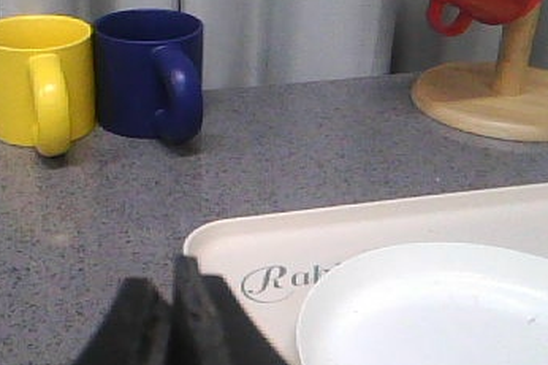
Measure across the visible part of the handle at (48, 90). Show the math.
True span ≈ 7.4 cm
Edges: (46, 53), (54, 155)
Span in the image = sqrt((54 - 46)^2 + (155 - 53)^2) = 102 px
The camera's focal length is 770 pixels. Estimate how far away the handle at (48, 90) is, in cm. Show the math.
Distance from the camera = focal length * true span / span in the image = 770 * 7.4 / 102 = 55.9 cm
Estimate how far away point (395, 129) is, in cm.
62.5
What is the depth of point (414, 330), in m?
0.402
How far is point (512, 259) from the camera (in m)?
0.429
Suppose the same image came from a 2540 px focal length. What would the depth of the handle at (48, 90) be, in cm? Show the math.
Distance from the camera = focal length * true span / span in the image = 2540 * 7.4 / 102 = 184.3 cm
